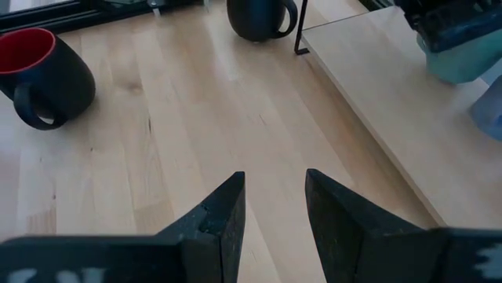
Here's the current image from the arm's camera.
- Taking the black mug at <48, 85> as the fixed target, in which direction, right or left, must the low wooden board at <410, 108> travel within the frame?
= left
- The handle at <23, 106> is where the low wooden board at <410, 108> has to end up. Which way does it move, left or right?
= left
